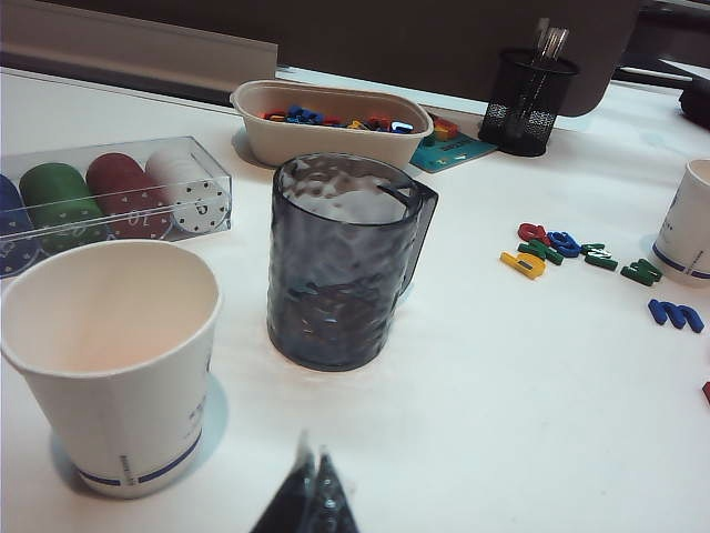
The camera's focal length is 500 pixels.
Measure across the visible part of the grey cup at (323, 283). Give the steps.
Actual size ≈ 12.1 cm
Edge pixels: (296, 363), (366, 158)
Size in pixels = √((366 − 296)² + (363 − 158)²) = 217 px
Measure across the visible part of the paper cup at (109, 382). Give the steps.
Actual size ≈ 10.2 cm
Edge pixels: (109, 241), (109, 495)
Size in pixels = 495 − 241 = 254 px
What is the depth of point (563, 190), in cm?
52.8
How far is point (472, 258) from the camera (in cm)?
39.7
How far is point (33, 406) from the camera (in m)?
0.23
